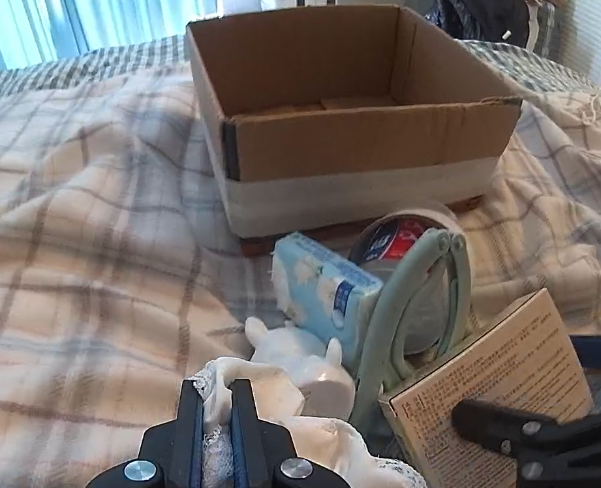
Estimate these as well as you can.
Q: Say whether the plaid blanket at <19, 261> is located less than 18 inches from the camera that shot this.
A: yep
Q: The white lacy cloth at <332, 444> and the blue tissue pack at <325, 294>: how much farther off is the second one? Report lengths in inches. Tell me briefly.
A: About 3.7 inches further away.
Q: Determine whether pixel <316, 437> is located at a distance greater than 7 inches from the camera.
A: nope
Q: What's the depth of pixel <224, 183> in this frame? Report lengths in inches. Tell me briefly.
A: The camera is 9.2 inches from pixel <224, 183>.
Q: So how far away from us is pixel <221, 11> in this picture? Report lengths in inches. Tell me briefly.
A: Close to 79.9 inches.
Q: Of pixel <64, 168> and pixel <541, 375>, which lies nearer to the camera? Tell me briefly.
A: Pixel <541, 375> is closest.
